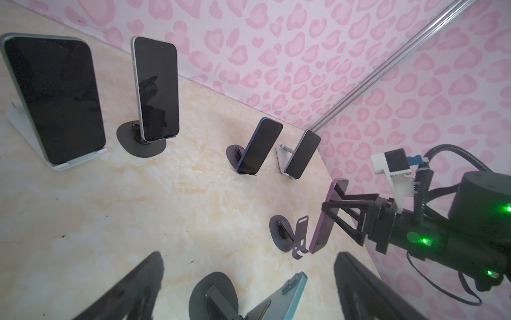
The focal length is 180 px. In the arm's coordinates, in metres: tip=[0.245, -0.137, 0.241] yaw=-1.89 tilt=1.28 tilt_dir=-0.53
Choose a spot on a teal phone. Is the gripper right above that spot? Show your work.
Teal phone: at (277, 308)
Spot straight below the gripper: (140, 308)
Offset right in the image ≈ 0.116 m
Offset up in the image ≈ -0.005 m
Image right, in the arm's axes = (cos(yaw), sin(yaw)) = (cos(-1.89), sin(-1.89)) = (-0.314, -0.949)
Image up, in the arm's axes = (-sin(yaw), cos(yaw)) = (0.949, -0.314)
Move = offset right × image right + offset up × image up = 0.116 × (-0.314, -0.949) + (-0.005) × (0.949, -0.314) = (-0.041, -0.109) m
New position = tip + move = (0.245, -0.137) + (-0.041, -0.109) = (0.204, -0.246) m
Length of the move = √((-0.041)² + (-0.109)²) = 0.116 m
Lined up (within 0.02 m)? 0.116 ≥ 0.02, so no
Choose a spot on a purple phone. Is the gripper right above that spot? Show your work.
Purple phone: at (339, 183)
Spot straight below the gripper: (140, 308)
Offset right in the image ≈ 0.246 m
Offset up in the image ≈ 0.173 m
Image right, in the arm's axes = (cos(yaw), sin(yaw)) = (cos(-1.89), sin(-1.89)) = (-0.314, -0.949)
Image up, in the arm's axes = (-sin(yaw), cos(yaw)) = (0.949, -0.314)
Move = offset right × image right + offset up × image up = 0.246 × (-0.314, -0.949) + 0.173 × (0.949, -0.314) = (0.087, -0.288) m
New position = tip + move = (0.245, -0.137) + (0.087, -0.288) = (0.332, -0.425) m
Length of the move = √(0.087² + (-0.288)²) = 0.301 m
Lined up (within 0.02 m)? 0.301 ≥ 0.02, so no
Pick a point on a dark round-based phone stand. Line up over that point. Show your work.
Dark round-based phone stand: at (142, 149)
Spot straight below the gripper: (140, 308)
Offset right in the image ≈ -0.082 m
Offset up in the image ≈ 0.223 m
Image right, in the arm's axes = (cos(yaw), sin(yaw)) = (cos(-1.89), sin(-1.89)) = (-0.314, -0.949)
Image up, in the arm's axes = (-sin(yaw), cos(yaw)) = (0.949, -0.314)
Move = offset right × image right + offset up × image up = -0.082 × (-0.314, -0.949) + 0.223 × (0.949, -0.314) = (0.237, 0.008) m
New position = tip + move = (0.245, -0.137) + (0.237, 0.008) = (0.482, -0.129) m
Length of the move = √(0.237² + 0.008²) = 0.237 m
Already lined up (within 0.02 m)? 0.237 ≥ 0.02, so no
